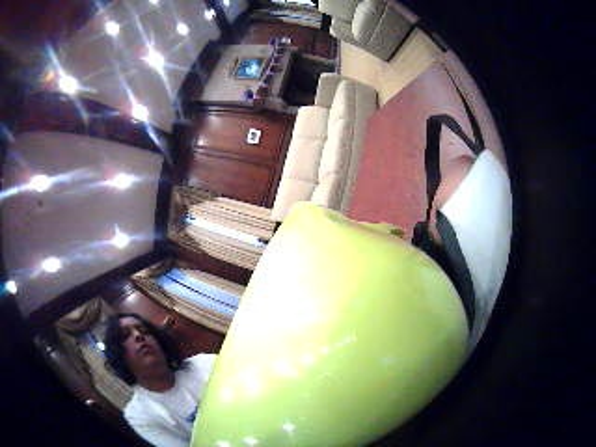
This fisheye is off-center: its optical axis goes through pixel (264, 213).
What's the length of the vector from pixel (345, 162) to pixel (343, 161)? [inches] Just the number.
0.9
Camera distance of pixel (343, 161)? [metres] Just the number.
1.066
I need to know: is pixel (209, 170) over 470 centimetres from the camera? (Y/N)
N.
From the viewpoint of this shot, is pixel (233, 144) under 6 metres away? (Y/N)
Y.
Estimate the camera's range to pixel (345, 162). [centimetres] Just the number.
106.5
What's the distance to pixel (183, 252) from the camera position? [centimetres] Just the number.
414.5
